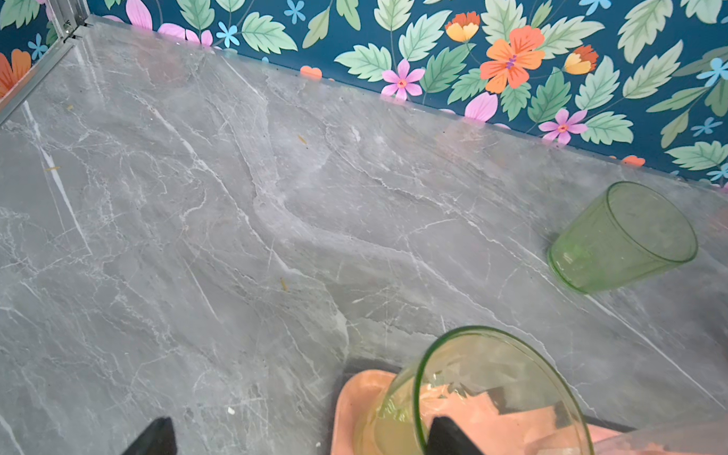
Operator: Depth comparison between the spot at 121,124 and the spot at 40,200: which is farther?
Robot: the spot at 121,124
Operator: I need to know if the spot at 195,11 is closer than 23 cm to the camera. Yes or no?
Robot: no
Operator: Estimate depth: the spot at 348,433. A rough figure will do.
Robot: about 27 cm
Operator: depth of the spot at 644,360
A rough figure will do.
Robot: about 41 cm
Operator: From where the camera stands, is the spot at 178,417 or the spot at 689,379 closer?
Robot: the spot at 178,417
Operator: How far is the spot at 121,124 from the spot at 644,360? A rough figure will do.
Robot: about 59 cm
